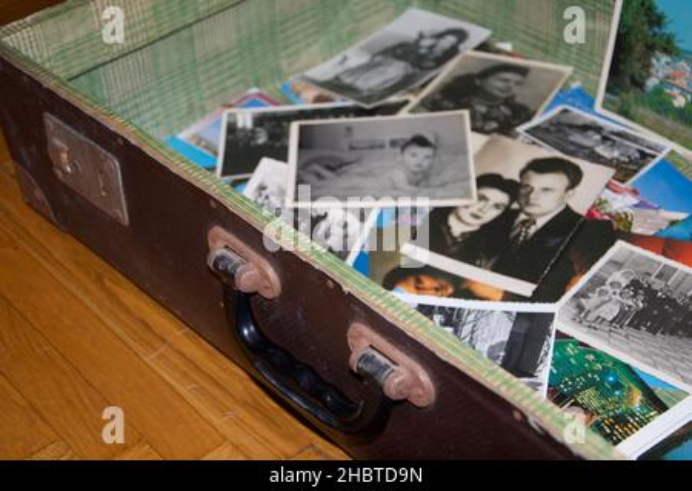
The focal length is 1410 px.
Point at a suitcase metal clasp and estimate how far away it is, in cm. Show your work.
Pixel: (86, 168)
Edge pixels: (43, 114), (128, 222)
Apparent size = √((128 − 43)² + (222 − 114)²) = 137 px
True size ≈ 7.3 cm
Distance = focal length × true size / apparent size = 1410 × 7.3 / 137 = 75.1 cm
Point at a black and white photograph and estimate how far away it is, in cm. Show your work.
Pixel: (512, 217)
Edge pixels: (434, 267), (592, 163)
Apparent size = √((592 − 434)² + (267 − 163)²) = 189 px
True size ≈ 10.9 cm
Distance = focal length × true size / apparent size = 1410 × 10.9 / 189 = 81.3 cm
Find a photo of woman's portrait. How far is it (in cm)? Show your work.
Pixel: (395, 57)
Edge pixels: (303, 80), (486, 30)
Apparent size = √((486 − 303)² + (80 − 30)²) = 190 px
True size ≈ 12.4 cm
Distance = focal length × true size / apparent size = 1410 × 12.4 / 190 = 92.0 cm
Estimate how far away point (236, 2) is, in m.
0.861
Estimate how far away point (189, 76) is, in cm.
86.7
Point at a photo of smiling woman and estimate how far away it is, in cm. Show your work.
Pixel: (494, 91)
Edge pixels: (408, 108), (562, 85)
Apparent size = √((562 − 408)² + (108 − 85)²) = 156 px
True size ≈ 9.9 cm
Distance = focal length × true size / apparent size = 1410 × 9.9 / 156 = 89.5 cm
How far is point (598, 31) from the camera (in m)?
0.881
